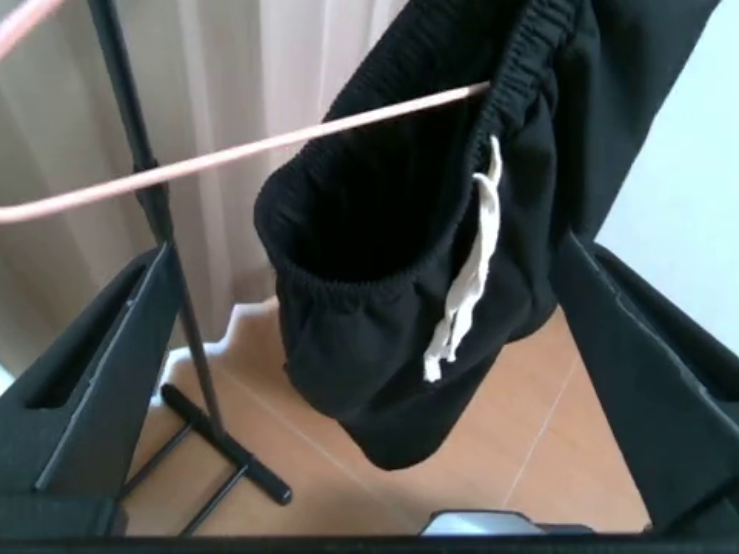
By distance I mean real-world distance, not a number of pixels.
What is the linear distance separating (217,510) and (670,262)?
50.90 inches

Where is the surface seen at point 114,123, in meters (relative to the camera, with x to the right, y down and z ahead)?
(-0.351, -0.211, 0.655)

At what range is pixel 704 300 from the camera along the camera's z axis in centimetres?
137.4

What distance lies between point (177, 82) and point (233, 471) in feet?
2.826

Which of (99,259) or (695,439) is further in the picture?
(99,259)

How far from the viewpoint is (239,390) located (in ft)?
4.138

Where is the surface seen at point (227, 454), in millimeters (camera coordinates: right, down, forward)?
(-338, 422, 1148)

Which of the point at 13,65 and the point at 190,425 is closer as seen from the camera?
the point at 13,65

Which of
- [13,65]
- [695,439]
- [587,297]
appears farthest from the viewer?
[13,65]

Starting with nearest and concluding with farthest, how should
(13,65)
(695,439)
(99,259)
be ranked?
(695,439)
(13,65)
(99,259)

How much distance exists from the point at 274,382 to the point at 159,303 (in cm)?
118.7

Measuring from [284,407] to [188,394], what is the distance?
24.0 centimetres

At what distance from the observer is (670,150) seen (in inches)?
46.82

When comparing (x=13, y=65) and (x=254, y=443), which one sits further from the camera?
(x=254, y=443)

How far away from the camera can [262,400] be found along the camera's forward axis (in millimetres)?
1253

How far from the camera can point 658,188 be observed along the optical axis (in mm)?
1261

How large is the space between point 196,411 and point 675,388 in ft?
3.953

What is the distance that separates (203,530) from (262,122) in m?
0.866

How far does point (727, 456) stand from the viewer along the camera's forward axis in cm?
10.5

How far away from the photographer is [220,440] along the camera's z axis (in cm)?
113.8

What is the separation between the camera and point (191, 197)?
844mm

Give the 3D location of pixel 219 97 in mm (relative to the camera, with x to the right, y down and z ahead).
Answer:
(-240, -287, 774)

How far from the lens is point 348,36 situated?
952 millimetres
